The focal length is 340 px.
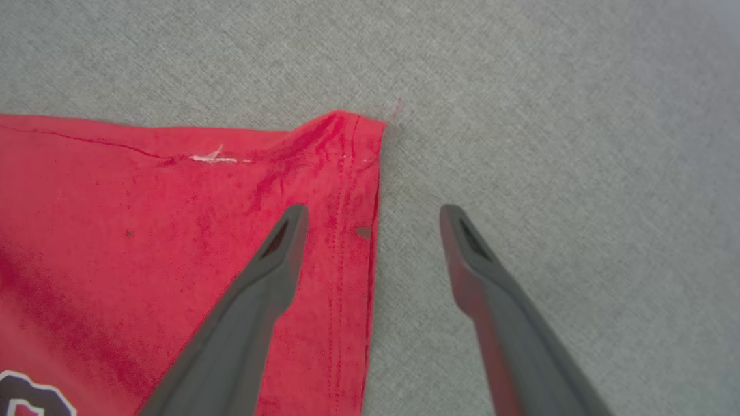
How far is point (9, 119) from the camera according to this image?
5.91 inches

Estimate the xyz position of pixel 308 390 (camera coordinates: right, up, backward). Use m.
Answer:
(-0.031, -0.091, -0.169)

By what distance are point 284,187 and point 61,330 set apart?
129 millimetres

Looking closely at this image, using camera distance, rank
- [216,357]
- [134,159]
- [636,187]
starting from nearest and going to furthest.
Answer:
1. [216,357]
2. [134,159]
3. [636,187]

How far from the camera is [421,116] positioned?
6.48 inches

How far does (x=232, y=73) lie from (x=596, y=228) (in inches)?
8.00

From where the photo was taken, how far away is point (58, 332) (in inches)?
6.19

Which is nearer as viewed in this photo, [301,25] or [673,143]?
[301,25]

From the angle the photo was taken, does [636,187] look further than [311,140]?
Yes

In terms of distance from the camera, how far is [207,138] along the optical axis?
0.511ft

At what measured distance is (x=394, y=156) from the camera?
16.4 centimetres

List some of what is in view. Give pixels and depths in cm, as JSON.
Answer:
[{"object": "garment", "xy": [104, 225], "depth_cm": 15.6}]

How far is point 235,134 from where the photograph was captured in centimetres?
15.7

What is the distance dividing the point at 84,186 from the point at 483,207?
194 millimetres

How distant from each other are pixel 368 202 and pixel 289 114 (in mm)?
57

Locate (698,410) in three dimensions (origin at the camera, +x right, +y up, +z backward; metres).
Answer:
(0.201, -0.124, -0.195)

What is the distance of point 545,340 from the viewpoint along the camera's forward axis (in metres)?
0.065

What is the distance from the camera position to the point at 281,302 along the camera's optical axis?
85mm
